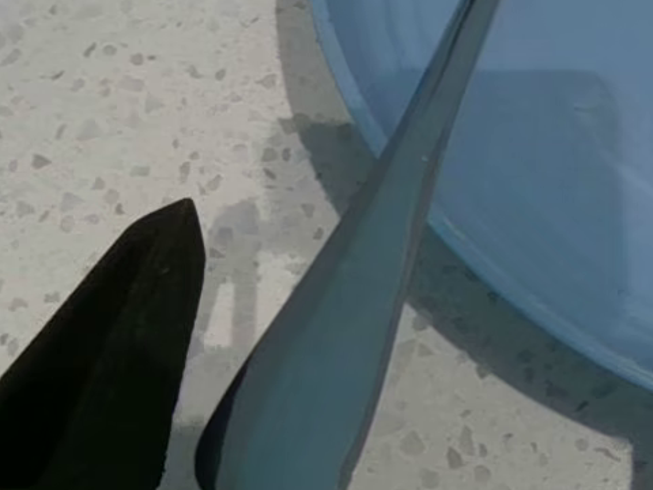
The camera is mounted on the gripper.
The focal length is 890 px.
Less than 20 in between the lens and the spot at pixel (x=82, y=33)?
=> yes
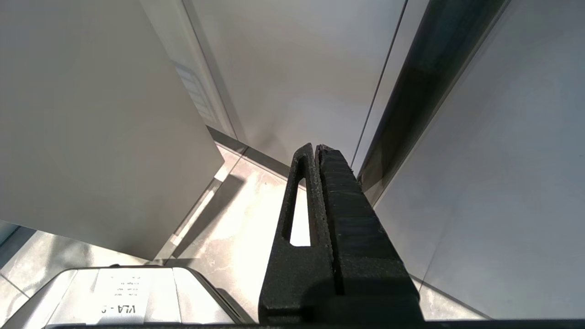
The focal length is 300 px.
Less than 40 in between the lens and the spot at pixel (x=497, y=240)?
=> yes
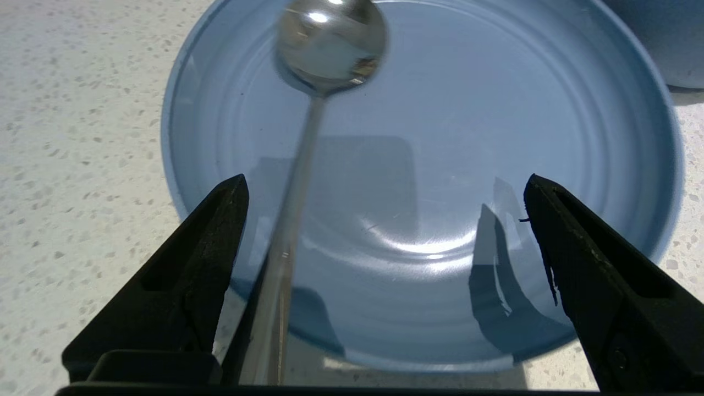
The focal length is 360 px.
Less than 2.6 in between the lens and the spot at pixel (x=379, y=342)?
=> no
